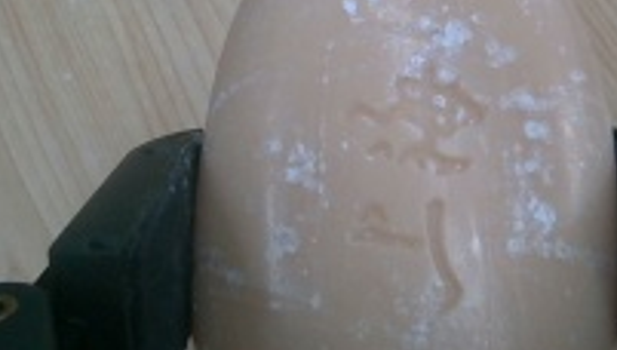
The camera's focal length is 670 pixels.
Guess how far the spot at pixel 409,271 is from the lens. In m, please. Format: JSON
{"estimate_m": 0.068}

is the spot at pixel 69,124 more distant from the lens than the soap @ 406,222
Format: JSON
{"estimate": true}

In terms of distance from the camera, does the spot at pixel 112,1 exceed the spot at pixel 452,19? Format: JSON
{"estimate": true}

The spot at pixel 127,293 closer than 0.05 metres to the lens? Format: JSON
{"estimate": false}

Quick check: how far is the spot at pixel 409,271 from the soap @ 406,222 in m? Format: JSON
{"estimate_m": 0.005}

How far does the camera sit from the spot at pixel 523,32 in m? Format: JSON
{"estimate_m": 0.075}

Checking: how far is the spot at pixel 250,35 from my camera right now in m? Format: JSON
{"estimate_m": 0.082}

